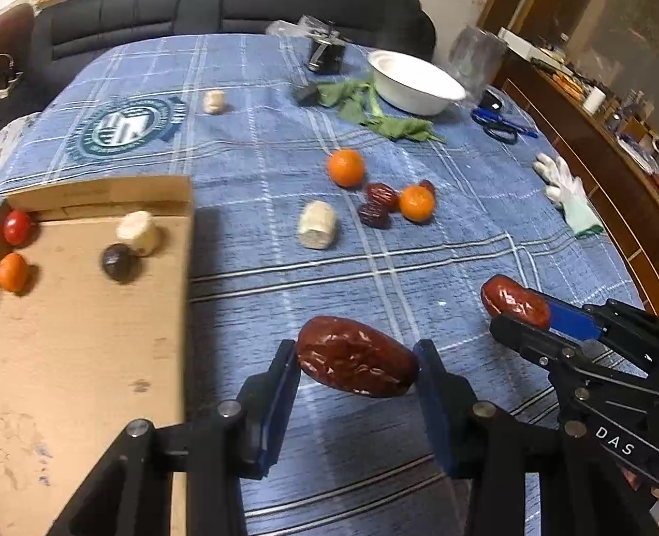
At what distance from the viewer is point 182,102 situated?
0.321 meters

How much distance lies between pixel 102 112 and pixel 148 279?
10.88 inches

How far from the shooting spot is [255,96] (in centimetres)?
34.9

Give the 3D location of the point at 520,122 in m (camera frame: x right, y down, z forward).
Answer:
(0.359, -0.279, 0.483)

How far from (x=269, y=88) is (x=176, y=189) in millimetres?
239

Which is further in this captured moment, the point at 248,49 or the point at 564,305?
the point at 248,49

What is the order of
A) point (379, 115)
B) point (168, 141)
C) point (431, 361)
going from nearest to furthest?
point (431, 361), point (168, 141), point (379, 115)

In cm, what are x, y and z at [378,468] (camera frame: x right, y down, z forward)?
(2.7, 11.9, 16.0)

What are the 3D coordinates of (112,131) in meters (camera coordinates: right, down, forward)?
(-0.249, -0.151, 0.274)

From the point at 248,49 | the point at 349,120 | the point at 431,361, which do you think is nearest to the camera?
the point at 431,361

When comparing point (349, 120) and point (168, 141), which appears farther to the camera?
point (349, 120)

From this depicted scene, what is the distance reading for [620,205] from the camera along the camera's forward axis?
48.7 centimetres

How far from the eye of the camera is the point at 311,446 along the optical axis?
163mm

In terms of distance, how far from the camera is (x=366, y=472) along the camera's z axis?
0.518ft

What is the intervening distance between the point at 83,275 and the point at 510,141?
569 mm

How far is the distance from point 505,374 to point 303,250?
0.601ft

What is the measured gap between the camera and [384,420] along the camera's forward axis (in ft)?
0.585

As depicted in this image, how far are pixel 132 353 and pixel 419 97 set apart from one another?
407mm

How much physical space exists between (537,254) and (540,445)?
0.298m

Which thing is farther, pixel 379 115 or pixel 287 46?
pixel 287 46

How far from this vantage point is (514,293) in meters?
0.162

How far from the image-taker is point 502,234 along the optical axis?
10.87 inches

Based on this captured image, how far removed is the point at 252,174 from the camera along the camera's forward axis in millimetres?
263
